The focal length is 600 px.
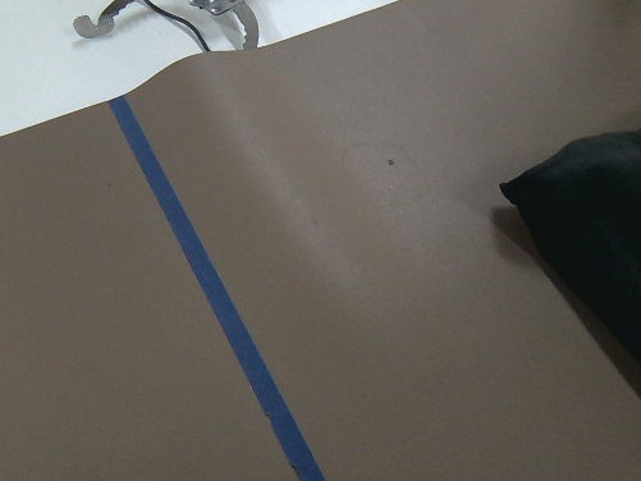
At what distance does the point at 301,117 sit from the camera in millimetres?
352

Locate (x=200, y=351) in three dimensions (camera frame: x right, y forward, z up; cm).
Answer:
(-5.6, 27.4, -5.1)

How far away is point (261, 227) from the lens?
311 mm

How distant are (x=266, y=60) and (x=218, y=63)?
3.0 centimetres

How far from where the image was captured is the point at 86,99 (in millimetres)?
489

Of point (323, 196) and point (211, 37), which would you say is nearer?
point (323, 196)

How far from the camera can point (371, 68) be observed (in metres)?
0.38

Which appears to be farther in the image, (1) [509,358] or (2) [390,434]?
(1) [509,358]

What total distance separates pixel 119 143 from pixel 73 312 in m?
0.10

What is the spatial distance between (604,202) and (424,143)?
10.1 cm

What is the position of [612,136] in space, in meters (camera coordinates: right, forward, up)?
(0.170, 0.351, 0.061)

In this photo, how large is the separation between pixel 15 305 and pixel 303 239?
0.14 meters

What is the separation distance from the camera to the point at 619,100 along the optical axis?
370mm

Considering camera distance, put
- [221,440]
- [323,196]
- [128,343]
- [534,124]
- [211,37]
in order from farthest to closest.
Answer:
1. [211,37]
2. [534,124]
3. [323,196]
4. [128,343]
5. [221,440]

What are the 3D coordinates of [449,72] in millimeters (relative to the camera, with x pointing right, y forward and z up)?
(81, 377, 105)

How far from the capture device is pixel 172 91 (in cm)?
35.5

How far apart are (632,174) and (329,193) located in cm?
16.8

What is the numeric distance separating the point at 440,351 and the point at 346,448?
6.4cm

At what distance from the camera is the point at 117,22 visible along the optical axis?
541mm

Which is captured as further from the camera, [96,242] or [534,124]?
[534,124]

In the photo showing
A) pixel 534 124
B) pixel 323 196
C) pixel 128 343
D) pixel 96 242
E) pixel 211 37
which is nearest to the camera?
pixel 128 343

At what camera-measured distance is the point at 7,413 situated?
0.837 feet

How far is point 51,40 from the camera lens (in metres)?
0.53
